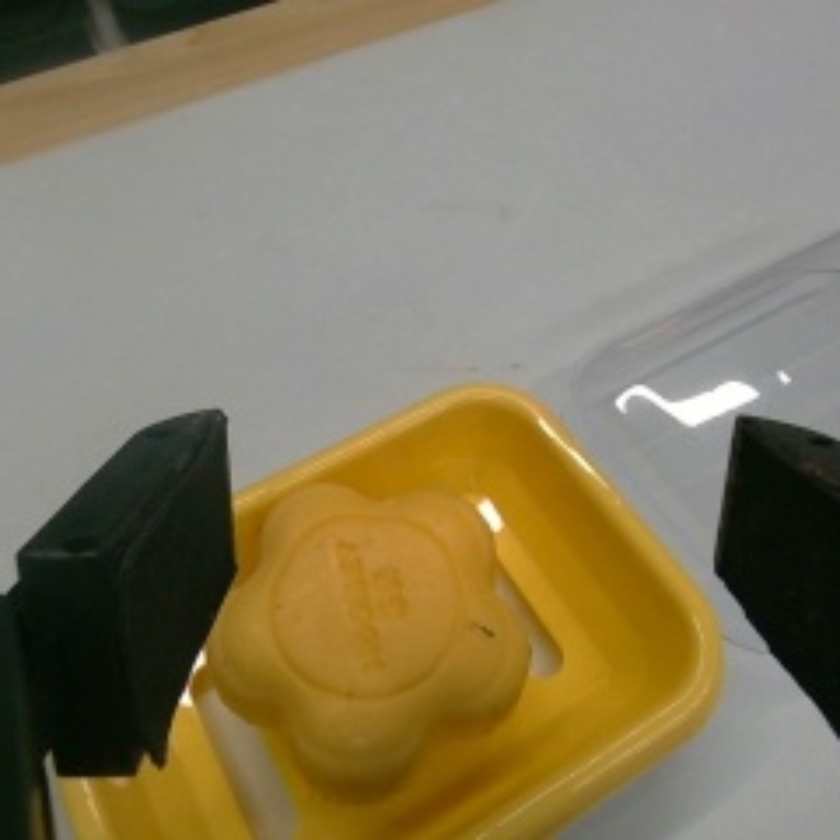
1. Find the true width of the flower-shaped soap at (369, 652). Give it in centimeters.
6.0 cm
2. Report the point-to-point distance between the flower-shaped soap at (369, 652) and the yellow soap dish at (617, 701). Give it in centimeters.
6.1 cm
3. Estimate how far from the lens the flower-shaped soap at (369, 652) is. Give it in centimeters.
14.3 cm
